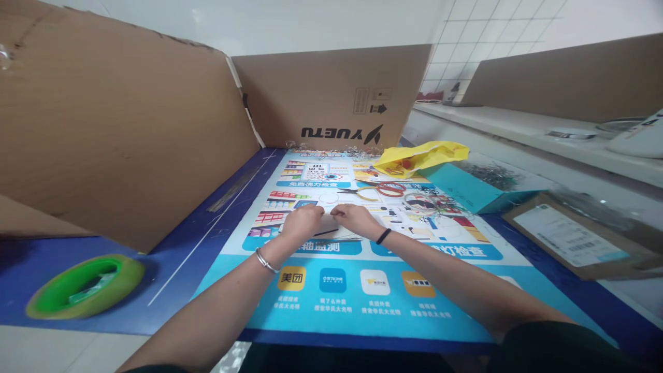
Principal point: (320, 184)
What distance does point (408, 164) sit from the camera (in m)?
0.627

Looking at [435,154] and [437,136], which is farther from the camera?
[437,136]

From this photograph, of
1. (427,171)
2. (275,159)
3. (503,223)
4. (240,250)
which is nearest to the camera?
(240,250)

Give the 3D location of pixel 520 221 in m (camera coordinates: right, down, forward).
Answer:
(0.459, 0.112, 0.376)

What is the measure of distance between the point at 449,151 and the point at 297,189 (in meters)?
0.521

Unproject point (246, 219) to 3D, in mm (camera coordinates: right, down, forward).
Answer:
(-190, 119, 416)

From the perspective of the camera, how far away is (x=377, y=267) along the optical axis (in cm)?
30.5

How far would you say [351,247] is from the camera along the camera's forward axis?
0.342 metres

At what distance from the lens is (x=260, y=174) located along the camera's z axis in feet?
2.068

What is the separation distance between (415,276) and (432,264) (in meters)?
0.071

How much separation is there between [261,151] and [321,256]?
732 millimetres

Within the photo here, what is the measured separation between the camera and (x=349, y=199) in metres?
0.474

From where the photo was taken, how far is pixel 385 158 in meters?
0.588

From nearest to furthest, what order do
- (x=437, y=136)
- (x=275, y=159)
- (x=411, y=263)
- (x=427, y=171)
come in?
1. (x=411, y=263)
2. (x=427, y=171)
3. (x=275, y=159)
4. (x=437, y=136)

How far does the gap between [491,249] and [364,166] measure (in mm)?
464

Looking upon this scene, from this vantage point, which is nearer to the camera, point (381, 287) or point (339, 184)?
point (381, 287)

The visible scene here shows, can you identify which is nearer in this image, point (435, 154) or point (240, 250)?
point (240, 250)

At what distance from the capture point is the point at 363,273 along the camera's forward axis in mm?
296

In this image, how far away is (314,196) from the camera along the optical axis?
1.619ft

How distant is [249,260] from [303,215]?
0.128 metres

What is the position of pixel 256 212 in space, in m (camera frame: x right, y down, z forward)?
(-0.175, 0.098, 0.440)

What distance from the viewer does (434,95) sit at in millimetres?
1027

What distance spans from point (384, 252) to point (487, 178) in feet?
1.338
